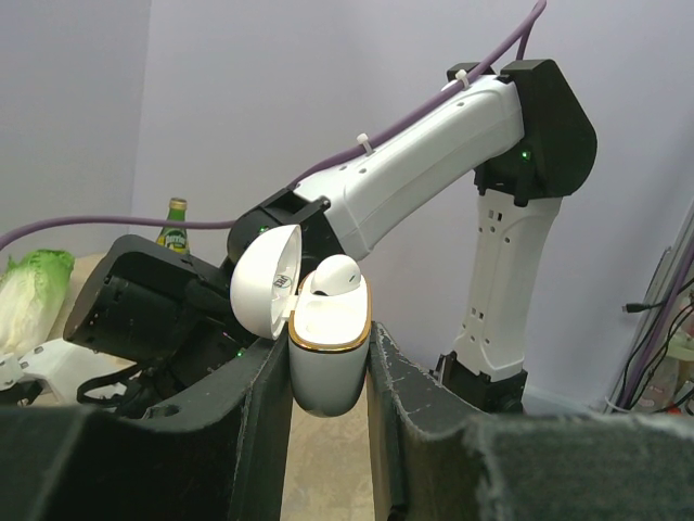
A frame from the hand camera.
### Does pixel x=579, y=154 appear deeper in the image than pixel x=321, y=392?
Yes.

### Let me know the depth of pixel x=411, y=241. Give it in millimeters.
775

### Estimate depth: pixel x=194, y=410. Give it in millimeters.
73

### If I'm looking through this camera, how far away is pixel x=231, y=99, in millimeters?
821

